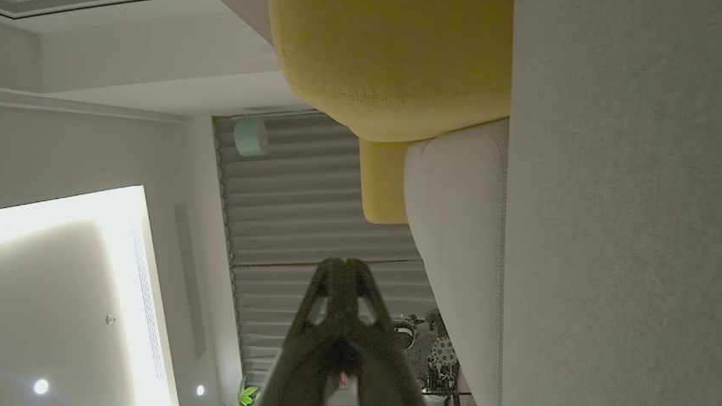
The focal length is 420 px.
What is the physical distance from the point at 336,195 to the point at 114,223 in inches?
72.54

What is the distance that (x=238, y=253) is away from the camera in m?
4.069

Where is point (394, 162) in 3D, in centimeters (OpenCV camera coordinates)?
(22.6, -27.6, 295.0)

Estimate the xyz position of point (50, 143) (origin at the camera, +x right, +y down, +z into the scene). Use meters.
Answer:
(-1.765, -0.341, 2.321)

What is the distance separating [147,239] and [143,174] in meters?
0.520

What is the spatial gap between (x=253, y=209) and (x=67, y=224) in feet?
5.789

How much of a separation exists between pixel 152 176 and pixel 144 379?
5.178 ft

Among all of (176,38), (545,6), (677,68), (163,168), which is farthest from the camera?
(163,168)

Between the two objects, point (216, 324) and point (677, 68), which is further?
point (216, 324)

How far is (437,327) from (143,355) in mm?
2221

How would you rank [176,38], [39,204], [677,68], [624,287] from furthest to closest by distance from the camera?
[39,204]
[176,38]
[624,287]
[677,68]

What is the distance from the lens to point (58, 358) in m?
2.226

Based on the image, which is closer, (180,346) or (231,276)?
(180,346)

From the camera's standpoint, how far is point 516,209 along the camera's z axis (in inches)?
16.57

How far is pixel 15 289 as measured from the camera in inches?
78.71

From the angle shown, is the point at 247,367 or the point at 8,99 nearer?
the point at 8,99

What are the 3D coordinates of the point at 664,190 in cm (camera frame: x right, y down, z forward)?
(14.2, -0.6, 20.4)

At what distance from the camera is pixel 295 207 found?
3961 mm

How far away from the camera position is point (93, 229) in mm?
2615

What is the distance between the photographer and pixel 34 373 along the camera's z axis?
2.060 metres

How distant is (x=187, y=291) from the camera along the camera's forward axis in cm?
377.5

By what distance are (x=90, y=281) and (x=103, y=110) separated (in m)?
1.105

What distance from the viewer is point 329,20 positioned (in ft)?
1.943
